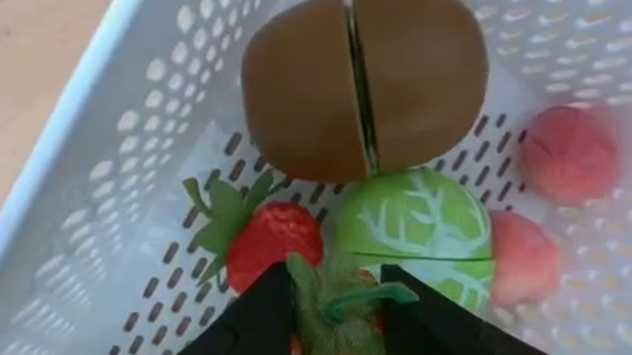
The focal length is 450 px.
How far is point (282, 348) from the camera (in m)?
0.073
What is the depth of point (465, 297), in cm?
12.0
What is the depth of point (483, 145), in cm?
16.2
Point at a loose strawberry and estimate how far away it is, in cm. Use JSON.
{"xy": [273, 241], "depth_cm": 14.0}
